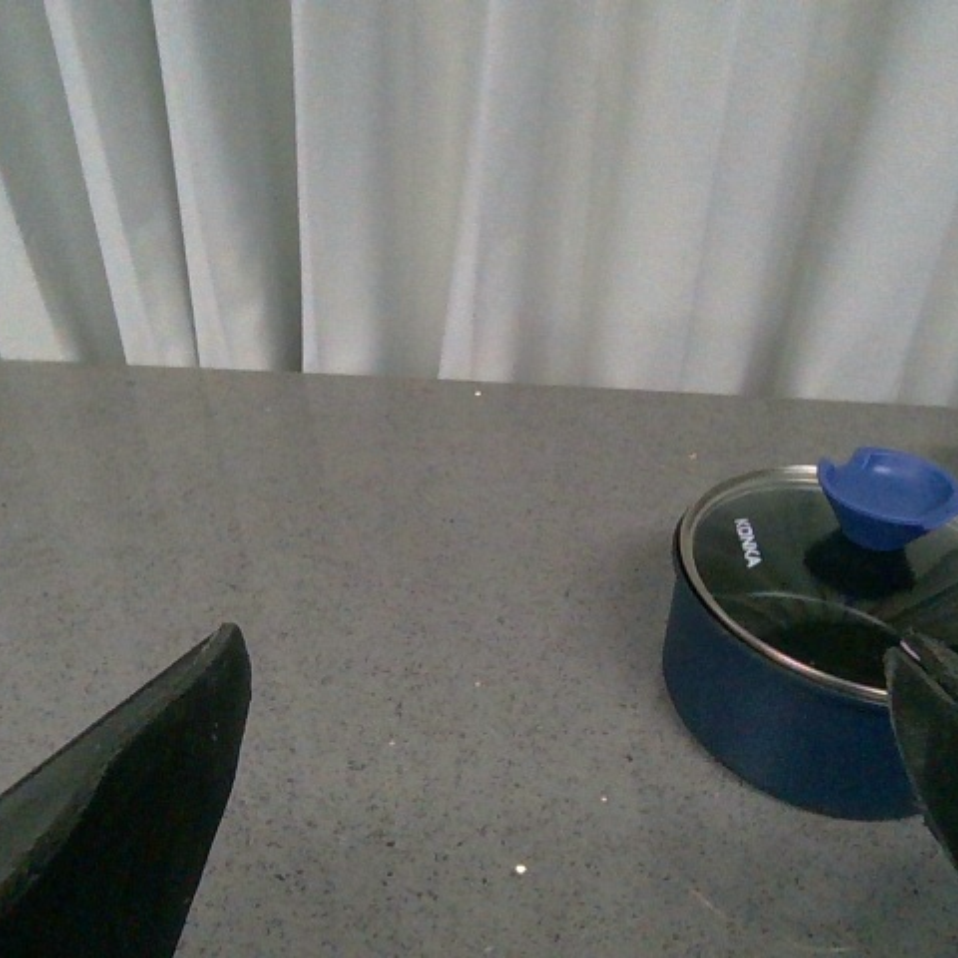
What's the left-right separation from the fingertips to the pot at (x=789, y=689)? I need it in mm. My estimate is 115 mm right.
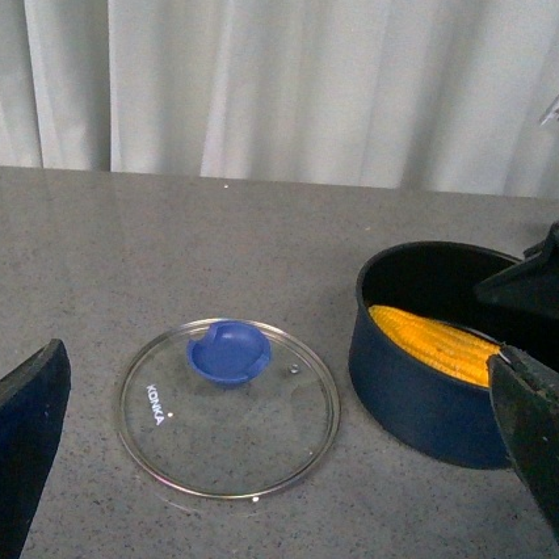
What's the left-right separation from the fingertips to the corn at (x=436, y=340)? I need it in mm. My estimate is 148 mm right.
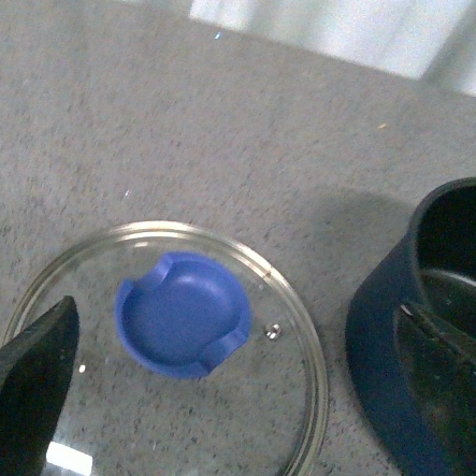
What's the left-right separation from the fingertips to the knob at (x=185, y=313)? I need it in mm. My estimate is 12 mm left.
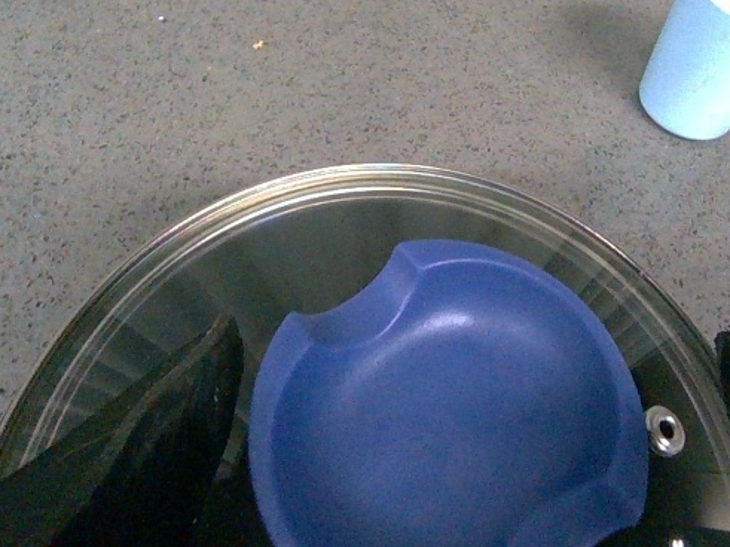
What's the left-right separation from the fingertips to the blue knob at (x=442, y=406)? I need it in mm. My estimate is 5 mm left.
